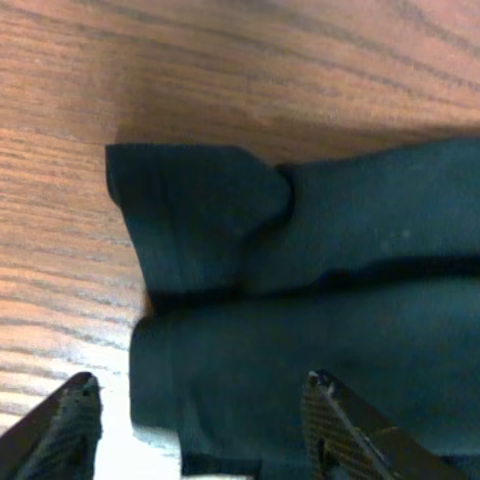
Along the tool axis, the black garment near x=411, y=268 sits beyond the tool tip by 10.9 cm.
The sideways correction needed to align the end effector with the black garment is 10.0 cm to the right.
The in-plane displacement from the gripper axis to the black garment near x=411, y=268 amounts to 10.0 cm to the right and 3.1 cm down.
